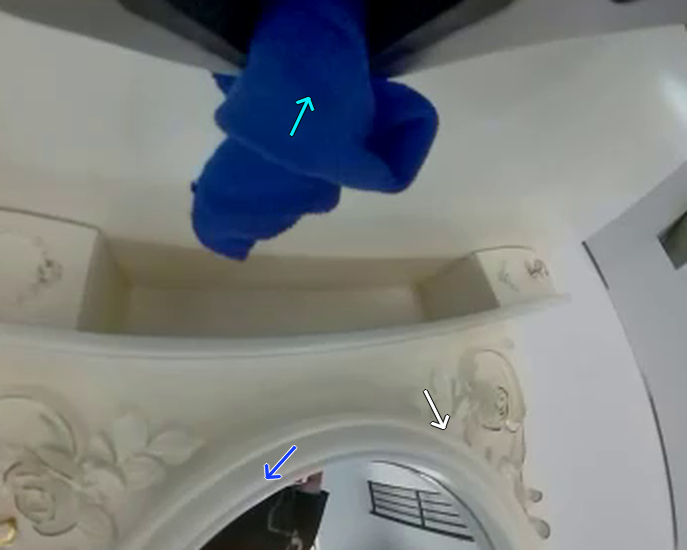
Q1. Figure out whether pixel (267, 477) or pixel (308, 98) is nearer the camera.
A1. Pixel (308, 98).

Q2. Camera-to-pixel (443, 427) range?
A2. ~35.1 cm.

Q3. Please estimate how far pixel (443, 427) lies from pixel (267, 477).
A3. ~21.8 cm.

